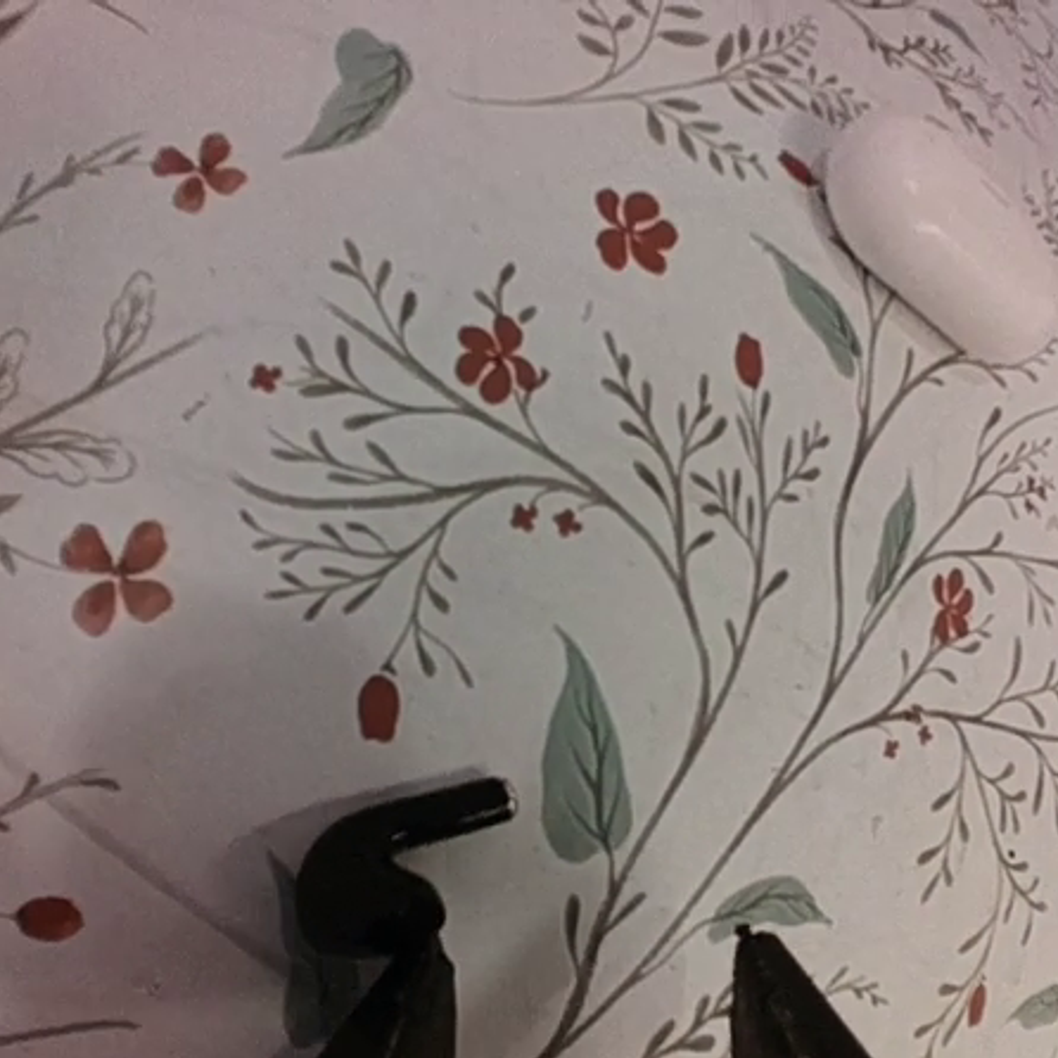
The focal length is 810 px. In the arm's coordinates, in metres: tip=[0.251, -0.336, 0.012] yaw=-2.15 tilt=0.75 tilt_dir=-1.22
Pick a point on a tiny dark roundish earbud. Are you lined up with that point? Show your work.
Tiny dark roundish earbud: pixel (364, 907)
Going straight down, the gripper lands at: (551, 941)
Error right in the image ~ -0.027 m
Error up in the image ~ 0.009 m
Image right, in the arm's axes = (cos(yaw), sin(yaw)) = (cos(-2.15), sin(-2.15)) = (-0.547, -0.837)
Image up, in the arm's axes = (-sin(yaw), cos(yaw)) = (0.837, -0.547)
Move = error right * image right + error up * image up = -0.027 * (-0.547, -0.837) + 0.009 * (0.837, -0.547) = (0.022, 0.018) m
Goal = tip + move = (0.251, -0.336) + (0.022, 0.018) = (0.273, -0.318) m
Distance to move = sqrt(0.022**2 + 0.018**2) = 0.028 m
Lined up (within 0.02 m)? 0.028 >= 0.02, so no
